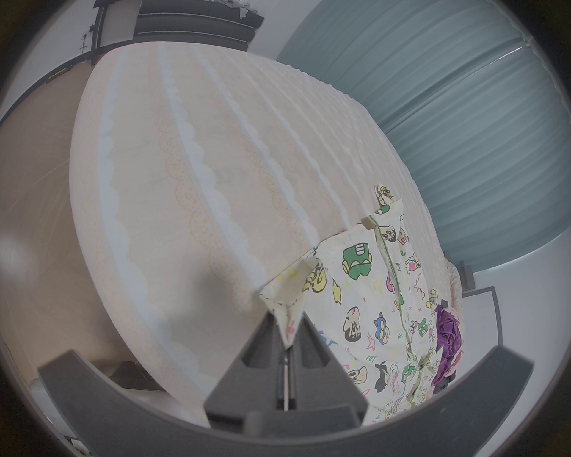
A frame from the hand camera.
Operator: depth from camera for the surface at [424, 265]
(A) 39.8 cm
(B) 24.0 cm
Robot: (A) 39.8 cm
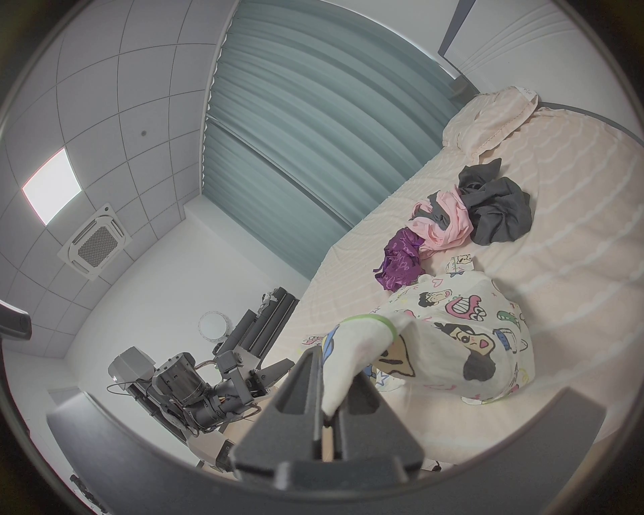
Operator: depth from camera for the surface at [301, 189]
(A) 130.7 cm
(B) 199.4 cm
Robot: (B) 199.4 cm
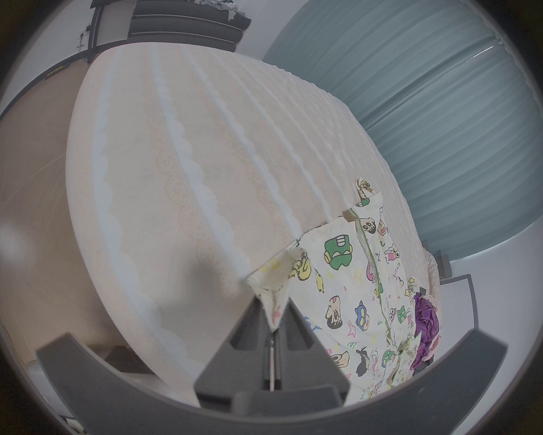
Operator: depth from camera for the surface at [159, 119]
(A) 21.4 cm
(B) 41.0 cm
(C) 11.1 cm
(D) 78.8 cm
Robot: (C) 11.1 cm
